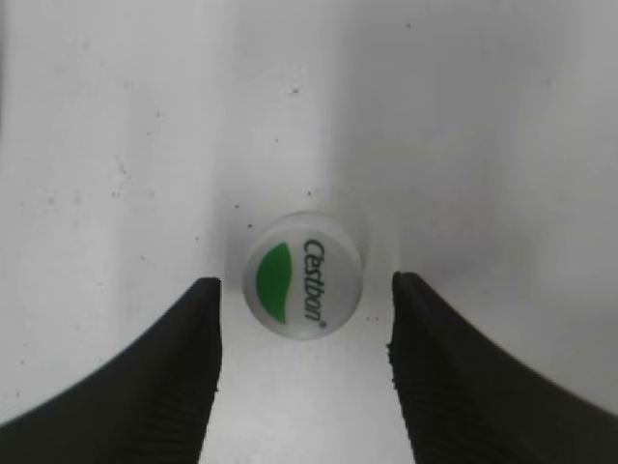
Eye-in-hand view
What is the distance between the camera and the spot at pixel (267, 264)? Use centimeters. Roughly 11.2 centimeters.
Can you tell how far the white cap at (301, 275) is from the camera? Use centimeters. It's about 11.1 centimeters away.
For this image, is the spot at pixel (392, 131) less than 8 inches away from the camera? yes
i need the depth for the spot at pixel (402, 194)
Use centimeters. 12.7 centimeters.
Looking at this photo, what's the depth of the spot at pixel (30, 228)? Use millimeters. Looks like 141 millimeters.
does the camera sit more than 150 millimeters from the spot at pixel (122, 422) no
